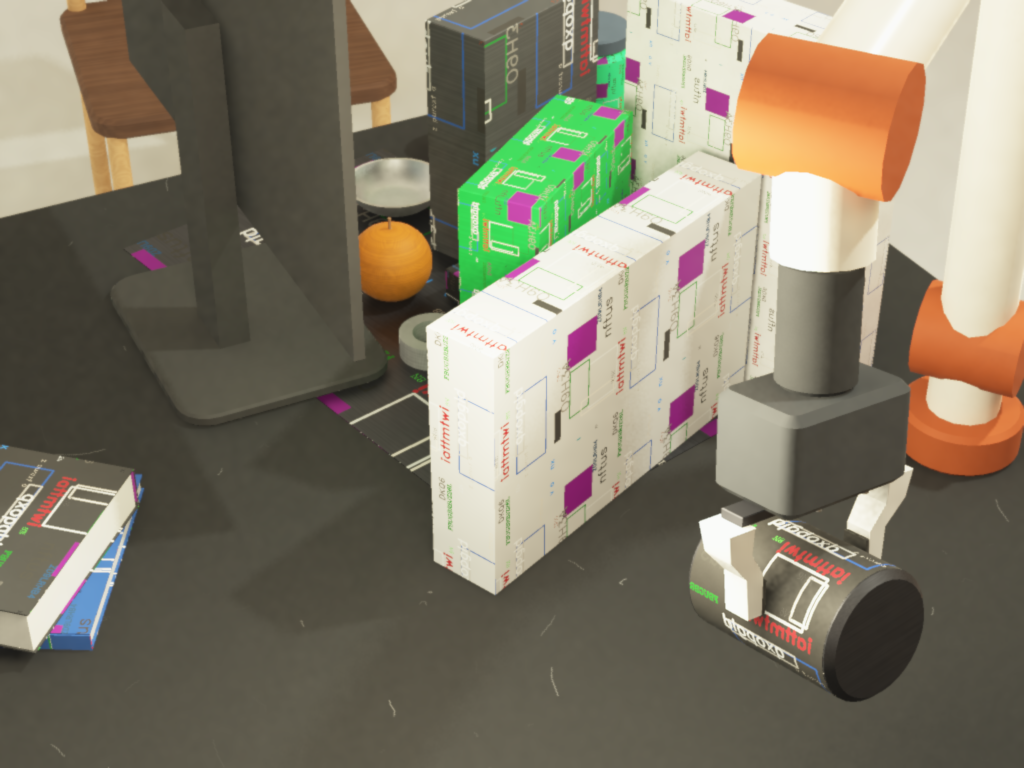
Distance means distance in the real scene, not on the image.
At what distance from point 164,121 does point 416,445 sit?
134.4 cm

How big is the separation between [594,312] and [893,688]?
303mm

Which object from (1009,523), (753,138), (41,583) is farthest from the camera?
(1009,523)

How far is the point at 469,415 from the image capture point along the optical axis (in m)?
1.167

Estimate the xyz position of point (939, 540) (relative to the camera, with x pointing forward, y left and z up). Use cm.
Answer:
(128.5, -29.5, -10.8)

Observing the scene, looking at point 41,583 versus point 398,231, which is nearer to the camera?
point 41,583

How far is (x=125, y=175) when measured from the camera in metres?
2.618

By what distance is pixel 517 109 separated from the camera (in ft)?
4.962

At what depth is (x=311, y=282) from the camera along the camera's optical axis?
127.4 cm

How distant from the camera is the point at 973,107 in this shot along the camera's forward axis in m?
1.189

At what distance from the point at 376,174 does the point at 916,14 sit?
2.725 feet

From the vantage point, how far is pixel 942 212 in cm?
327.2

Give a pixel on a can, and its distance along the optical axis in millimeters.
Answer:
(820, 608), 944 millimeters

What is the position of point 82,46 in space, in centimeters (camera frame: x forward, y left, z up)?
(275.9, 63.6, 50.0)

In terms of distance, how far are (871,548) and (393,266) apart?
1.940ft

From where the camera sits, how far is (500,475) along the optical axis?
3.886 feet

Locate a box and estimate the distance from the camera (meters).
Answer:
[587,367], 1.220 meters

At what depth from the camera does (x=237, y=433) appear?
4.544ft

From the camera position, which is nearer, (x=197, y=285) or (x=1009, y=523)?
(x=1009, y=523)
